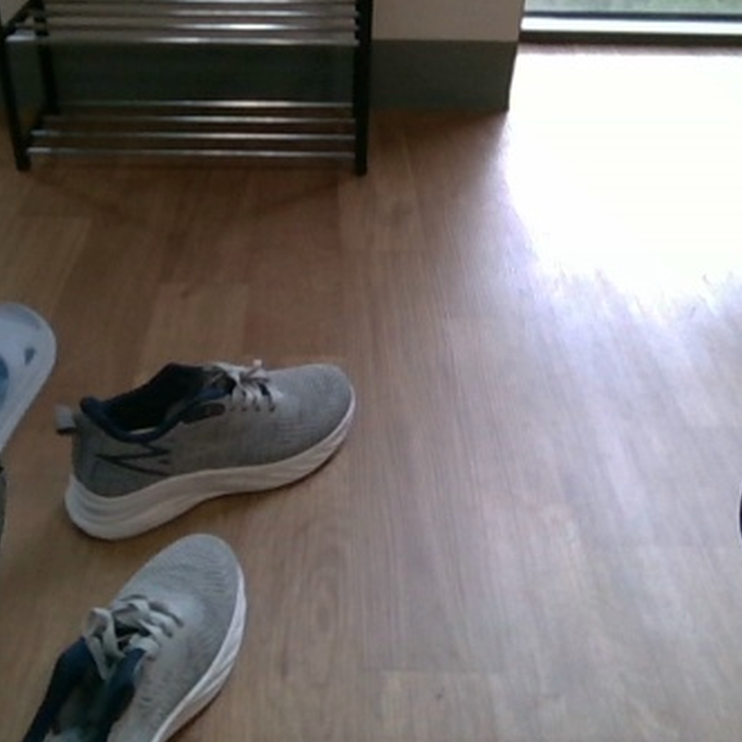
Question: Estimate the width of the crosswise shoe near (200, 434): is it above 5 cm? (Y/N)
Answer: Y

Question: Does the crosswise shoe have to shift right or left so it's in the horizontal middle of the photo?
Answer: right

